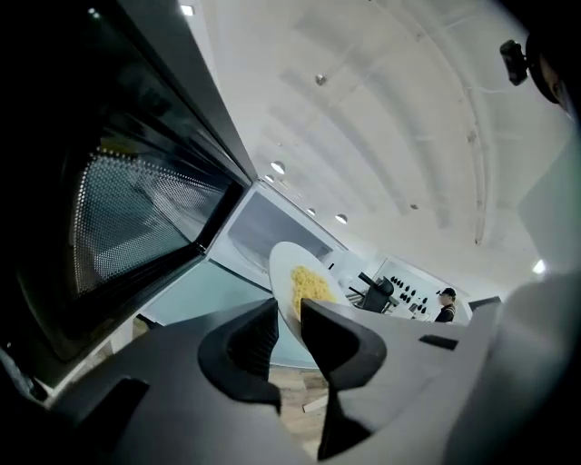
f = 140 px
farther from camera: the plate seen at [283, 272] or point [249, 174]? point [249, 174]
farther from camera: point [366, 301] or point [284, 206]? point [366, 301]
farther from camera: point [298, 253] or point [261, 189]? point [261, 189]
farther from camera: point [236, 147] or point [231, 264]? point [231, 264]
